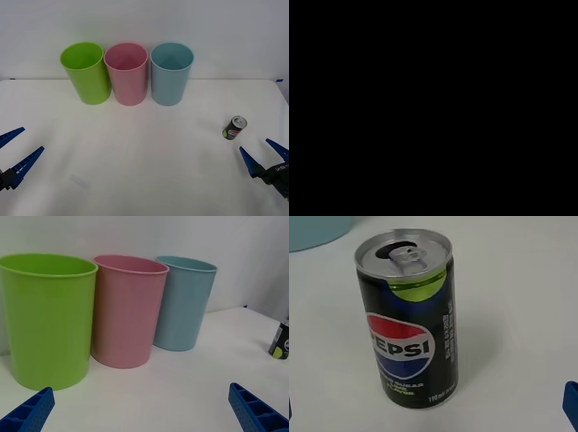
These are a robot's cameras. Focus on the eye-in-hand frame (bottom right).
[request] i need the depth for the can near x=407, y=318
(A) 15 in (B) 29 in (C) 56 in (D) 8 in
[reply] (D) 8 in
[request] Wider than 0.8 in? I mean the can near x=407, y=318.
(A) Yes (B) No
[reply] (A) Yes
[request] Need the can near x=407, y=318's length.
(A) 7 in (B) 4 in (C) 3 in (D) 2 in
[reply] (B) 4 in
